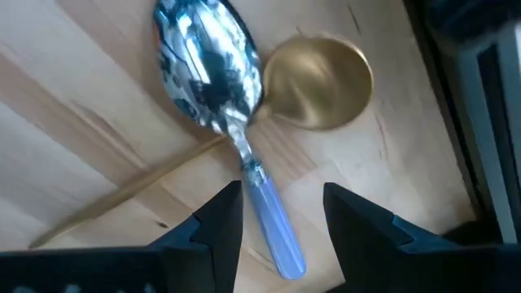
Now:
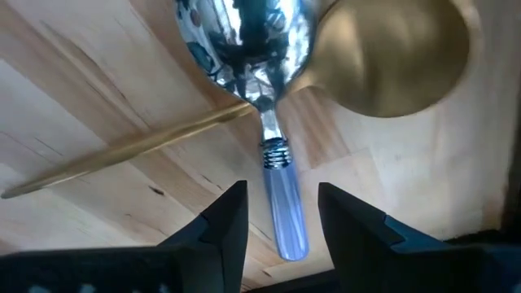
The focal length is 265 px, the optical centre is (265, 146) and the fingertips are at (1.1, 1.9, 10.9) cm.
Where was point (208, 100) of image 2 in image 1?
[194, 138]
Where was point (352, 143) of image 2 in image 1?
[316, 158]
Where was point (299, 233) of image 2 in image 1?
[293, 252]
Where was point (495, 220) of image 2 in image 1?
[469, 212]
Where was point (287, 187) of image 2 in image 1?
[271, 204]
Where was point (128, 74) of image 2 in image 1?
[132, 128]
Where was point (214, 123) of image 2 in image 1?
[200, 154]
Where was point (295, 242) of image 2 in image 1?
[291, 260]
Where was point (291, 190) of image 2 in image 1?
[275, 207]
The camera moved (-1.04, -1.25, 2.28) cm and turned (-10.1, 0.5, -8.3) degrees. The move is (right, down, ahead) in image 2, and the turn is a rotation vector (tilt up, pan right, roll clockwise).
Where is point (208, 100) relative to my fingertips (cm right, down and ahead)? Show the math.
Match in image 1: (194, 138)
Lens distortion: small
Corrected for the turn = (194, 138) rotated by (10.1, -0.5, 8.3) degrees = (195, 80)
Parallax in y = 80 − 100 = -20 px
Pixels from centre = 80 − 146 = -66 px
Depth = (focal length × move down − pixels from centre × move ahead) ÷ parallax = (265 × (-1.25) − (-66) × 2.28) ÷ (-20) = (-331.25 − (-150.48)) ÷ (-20) = -180.77 ÷ (-20) = 9.0 cm
Right of the camera = (x − centre x) × depth ÷ focal length = (208 − 265) × 9.0 ÷ 265 = -1.9 cm
Down from the camera = (y − centre y) × depth ÷ focal length = (100 − 146) × 9.0 ÷ 265 = -1.6 cm
From the fingertips = (right, down, depth) − fingertips = (-1.9, -1.6, 9.0) − (1.1, 1.9, 10.9) = (-3.0, -3.5, -1.9) cm
Between the fingers? no
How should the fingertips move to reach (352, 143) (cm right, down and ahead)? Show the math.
Match in image 1: (316, 158)
Lens distortion: small
Corrected for the turn = (316, 158) rotated by (10.1, -0.5, 8.3) degrees = (315, 118)
Parallax in x = 315 − 352 = -37 px
Pixels from centre = 315 − 265 = 50 px
Depth = (focal length × move right − pixels from centre × move ahead) ÷ parallax = (265 × (-1.04) − 50 × 2.28) ÷ (-37) = (-275.6 − 114) ÷ (-37) = -389.6 ÷ (-37) = 10.5 cm
Right of the camera = (x − centre x) × depth ÷ focal length = (352 − 265) × 10.5 ÷ 265 = 3.4 cm
Down from the camera = (y − centre y) × depth ÷ focal length = (143 − 146) × 10.5 ÷ 265 = -0.1 cm
From the fingertips = (right, down, depth) − fingertips = (3.4, -0.1, 10.5) − (1.1, 1.9, 10.9) = (2.3, -2.0, -0.4) cm
Between the fingers? no
